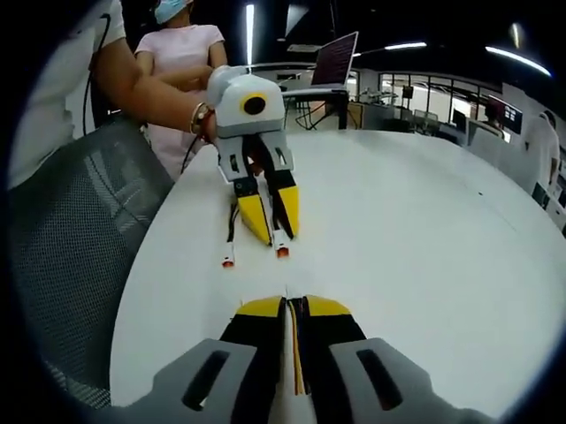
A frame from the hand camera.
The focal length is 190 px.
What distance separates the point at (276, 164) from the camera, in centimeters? approximately 19.4 centimeters
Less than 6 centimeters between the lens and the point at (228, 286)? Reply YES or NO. NO
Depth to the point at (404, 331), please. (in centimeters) approximately 9.3 centimeters
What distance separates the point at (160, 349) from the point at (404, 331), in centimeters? approximately 17.6 centimeters
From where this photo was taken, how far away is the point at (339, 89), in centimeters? approximately 48.5 centimeters
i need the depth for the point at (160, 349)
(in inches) approximately 3.3 inches
